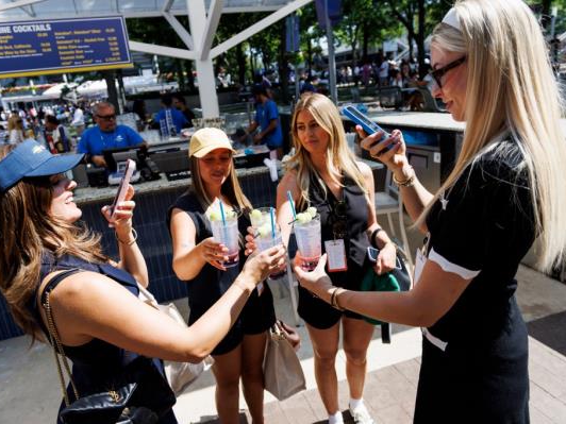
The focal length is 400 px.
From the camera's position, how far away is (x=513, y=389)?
1237 millimetres

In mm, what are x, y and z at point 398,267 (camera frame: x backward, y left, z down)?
(-2170, -621, 299)

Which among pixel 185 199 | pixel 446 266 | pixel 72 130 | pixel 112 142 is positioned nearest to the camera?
pixel 446 266

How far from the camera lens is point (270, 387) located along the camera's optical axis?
211 centimetres

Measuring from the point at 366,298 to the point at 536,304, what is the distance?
10.4 feet

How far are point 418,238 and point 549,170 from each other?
452 centimetres

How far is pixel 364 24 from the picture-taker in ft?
85.7

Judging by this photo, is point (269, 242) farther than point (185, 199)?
No

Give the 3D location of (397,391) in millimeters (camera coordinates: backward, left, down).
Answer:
(-2722, -772, 1217)

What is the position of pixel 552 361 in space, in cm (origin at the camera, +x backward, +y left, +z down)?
(-288, -191, 106)

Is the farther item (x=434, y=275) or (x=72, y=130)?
(x=72, y=130)

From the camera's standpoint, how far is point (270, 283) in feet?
15.1

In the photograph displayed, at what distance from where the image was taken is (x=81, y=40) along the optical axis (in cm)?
544

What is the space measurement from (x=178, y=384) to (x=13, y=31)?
540 cm

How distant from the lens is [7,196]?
124cm

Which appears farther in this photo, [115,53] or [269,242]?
[115,53]

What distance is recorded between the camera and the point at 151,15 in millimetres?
7689

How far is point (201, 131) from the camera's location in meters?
2.04

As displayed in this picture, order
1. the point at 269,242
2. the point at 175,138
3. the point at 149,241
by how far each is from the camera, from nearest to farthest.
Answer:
the point at 269,242 → the point at 149,241 → the point at 175,138

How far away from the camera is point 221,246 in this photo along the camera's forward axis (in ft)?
5.52

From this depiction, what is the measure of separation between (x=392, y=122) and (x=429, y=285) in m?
5.31

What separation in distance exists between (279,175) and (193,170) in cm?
233

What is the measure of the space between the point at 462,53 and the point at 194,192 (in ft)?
4.52
